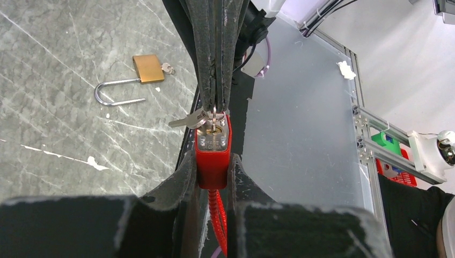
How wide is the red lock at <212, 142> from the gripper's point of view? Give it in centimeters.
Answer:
I'd estimate 1.7cm.
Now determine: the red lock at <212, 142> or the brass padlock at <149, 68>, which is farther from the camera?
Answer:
That would be the brass padlock.
